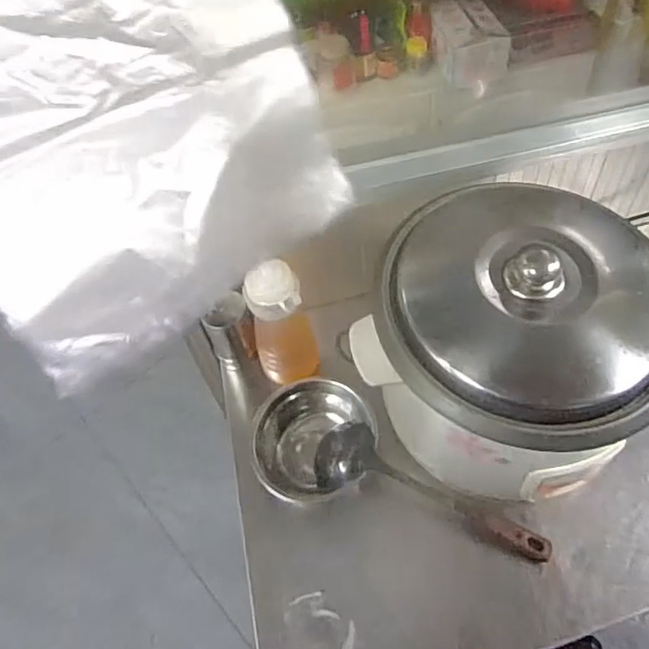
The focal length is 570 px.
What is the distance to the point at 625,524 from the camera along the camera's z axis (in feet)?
2.398

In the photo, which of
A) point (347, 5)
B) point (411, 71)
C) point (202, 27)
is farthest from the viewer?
point (411, 71)

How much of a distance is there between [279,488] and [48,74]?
62.0 centimetres

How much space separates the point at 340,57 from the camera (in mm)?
1592

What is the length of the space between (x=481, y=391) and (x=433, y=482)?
227 mm

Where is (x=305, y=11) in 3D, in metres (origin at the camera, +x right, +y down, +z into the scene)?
(-0.051, -0.862, 1.475)

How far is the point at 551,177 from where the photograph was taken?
0.775m

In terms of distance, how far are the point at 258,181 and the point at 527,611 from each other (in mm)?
630

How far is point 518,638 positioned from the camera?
0.683 metres

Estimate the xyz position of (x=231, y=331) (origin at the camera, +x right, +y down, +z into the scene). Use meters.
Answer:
(-0.122, 0.002, 0.818)

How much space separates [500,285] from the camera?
0.587 meters

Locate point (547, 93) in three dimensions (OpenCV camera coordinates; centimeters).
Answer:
(69.9, -72.4, 164.4)

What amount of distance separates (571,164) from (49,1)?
0.740 m

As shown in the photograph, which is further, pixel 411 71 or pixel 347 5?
pixel 411 71

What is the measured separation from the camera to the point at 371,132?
1773 millimetres

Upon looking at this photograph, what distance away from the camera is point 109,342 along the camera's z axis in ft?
0.733

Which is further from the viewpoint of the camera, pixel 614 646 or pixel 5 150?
pixel 614 646

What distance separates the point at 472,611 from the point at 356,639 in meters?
0.137

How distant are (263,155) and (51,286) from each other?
9.9 centimetres

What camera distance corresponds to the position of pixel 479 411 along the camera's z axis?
0.547 metres

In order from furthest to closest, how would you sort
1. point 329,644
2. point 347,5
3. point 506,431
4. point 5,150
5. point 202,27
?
point 347,5 → point 329,644 → point 506,431 → point 202,27 → point 5,150

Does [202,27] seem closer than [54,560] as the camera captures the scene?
Yes

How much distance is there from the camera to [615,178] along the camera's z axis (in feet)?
2.655
